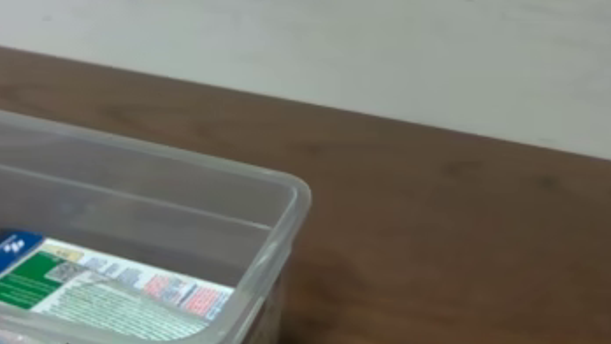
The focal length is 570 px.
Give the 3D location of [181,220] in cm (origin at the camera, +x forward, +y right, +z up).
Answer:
(32.8, -6.7, -2.7)

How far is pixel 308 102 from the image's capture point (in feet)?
2.079

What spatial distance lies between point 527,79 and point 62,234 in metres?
0.433

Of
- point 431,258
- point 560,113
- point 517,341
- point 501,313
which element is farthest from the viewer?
point 560,113

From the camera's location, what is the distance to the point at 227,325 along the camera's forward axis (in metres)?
0.212

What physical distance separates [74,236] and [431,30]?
37.3 cm

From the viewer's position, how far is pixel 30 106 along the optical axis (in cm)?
58.0

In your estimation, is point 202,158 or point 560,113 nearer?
point 202,158

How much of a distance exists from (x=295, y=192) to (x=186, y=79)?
0.410m

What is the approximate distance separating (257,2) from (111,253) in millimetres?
333

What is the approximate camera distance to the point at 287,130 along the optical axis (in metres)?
0.574

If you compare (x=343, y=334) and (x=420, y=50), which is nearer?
(x=343, y=334)

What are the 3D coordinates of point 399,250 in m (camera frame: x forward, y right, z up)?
(0.410, 0.069, -0.057)

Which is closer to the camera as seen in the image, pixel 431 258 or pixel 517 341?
pixel 517 341

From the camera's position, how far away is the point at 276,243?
0.830 ft

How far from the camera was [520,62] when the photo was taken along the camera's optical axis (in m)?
0.546

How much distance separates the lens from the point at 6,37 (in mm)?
707

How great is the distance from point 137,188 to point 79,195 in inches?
1.52

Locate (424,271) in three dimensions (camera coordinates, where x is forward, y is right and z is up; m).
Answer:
(0.391, 0.083, -0.070)

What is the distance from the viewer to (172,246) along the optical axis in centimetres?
33.9

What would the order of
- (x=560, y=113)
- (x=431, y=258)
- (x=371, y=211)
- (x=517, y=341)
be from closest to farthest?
(x=517, y=341) → (x=431, y=258) → (x=371, y=211) → (x=560, y=113)

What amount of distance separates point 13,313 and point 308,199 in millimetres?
132

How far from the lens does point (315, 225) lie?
43.3cm
